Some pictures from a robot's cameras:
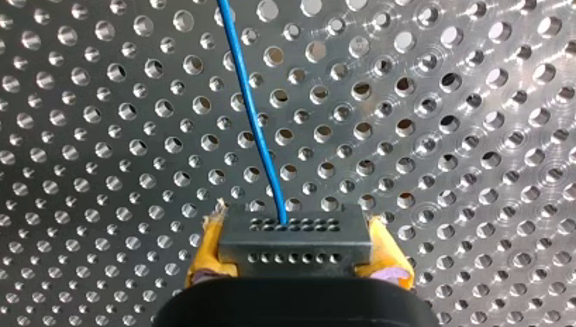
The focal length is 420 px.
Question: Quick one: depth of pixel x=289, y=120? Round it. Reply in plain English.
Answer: I'd estimate 21 centimetres.

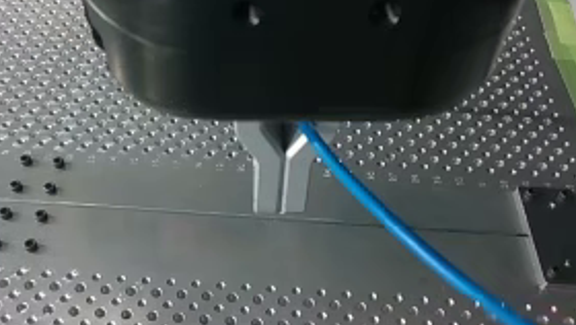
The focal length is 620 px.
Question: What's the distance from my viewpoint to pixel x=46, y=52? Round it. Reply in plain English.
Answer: Somewhere near 66 centimetres.

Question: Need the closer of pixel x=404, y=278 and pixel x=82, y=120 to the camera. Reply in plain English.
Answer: Pretty sure it's pixel x=404, y=278.

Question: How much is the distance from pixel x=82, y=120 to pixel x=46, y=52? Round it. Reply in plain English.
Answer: roughly 12 centimetres

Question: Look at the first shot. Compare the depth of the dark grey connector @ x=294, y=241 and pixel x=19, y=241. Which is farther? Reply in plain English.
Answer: It's pixel x=19, y=241.

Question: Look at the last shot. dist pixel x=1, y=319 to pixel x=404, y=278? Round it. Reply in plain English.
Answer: Best guess: 32 centimetres.

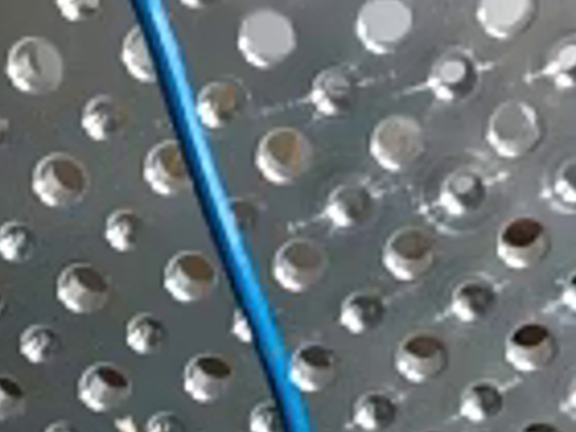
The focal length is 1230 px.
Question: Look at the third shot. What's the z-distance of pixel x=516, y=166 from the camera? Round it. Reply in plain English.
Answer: It's about 22 centimetres away.

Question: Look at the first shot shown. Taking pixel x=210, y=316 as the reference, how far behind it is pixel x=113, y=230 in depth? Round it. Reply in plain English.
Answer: That's about 18 centimetres.

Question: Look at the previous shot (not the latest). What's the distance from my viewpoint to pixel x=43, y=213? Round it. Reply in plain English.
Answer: 52 centimetres or so.

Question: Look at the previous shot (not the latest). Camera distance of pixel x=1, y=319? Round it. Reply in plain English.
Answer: Pixel x=1, y=319 sits about 46 centimetres away.

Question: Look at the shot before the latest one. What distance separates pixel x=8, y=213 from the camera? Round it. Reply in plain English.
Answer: Depth: 52 centimetres.

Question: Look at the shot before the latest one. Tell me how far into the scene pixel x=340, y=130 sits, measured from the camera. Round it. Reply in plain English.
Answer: The depth is 62 centimetres.

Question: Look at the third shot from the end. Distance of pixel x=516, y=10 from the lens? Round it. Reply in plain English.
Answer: I'd say 18 centimetres.

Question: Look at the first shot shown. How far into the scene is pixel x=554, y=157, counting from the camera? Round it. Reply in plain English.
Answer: I'd estimate 21 centimetres.

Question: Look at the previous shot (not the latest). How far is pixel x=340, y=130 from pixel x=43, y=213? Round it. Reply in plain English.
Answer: It comes to 29 centimetres.

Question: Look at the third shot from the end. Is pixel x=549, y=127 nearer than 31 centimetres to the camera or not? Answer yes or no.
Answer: yes

